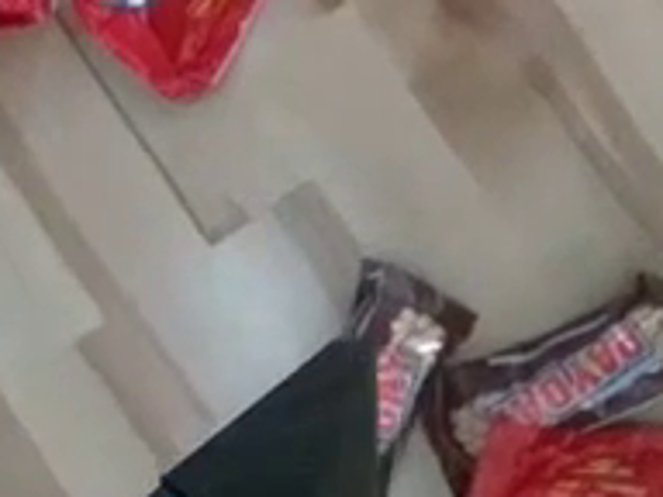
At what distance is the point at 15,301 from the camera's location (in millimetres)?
403

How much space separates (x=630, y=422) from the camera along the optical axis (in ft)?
1.21

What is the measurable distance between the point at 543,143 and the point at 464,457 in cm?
11.0

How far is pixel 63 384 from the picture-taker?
40.1cm

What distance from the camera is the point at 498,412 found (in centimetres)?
35.9

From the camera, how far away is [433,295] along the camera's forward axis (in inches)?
14.76

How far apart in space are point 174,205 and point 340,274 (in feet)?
0.20

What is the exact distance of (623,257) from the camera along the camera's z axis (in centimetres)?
37.9

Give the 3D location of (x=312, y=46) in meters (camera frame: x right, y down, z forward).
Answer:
(-0.005, -0.070, 0.393)

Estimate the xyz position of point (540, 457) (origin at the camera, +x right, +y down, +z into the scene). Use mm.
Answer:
(69, 68, 363)

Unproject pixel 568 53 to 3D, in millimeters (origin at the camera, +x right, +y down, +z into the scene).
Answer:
(83, -68, 383)

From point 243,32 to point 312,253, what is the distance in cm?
8.0

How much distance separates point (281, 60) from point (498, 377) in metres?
0.13

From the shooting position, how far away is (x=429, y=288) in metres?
0.38

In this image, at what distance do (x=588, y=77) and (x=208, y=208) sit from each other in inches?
5.48

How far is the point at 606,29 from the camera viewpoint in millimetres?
381

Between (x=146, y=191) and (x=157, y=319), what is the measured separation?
1.74 inches

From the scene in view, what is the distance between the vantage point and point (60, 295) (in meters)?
0.40
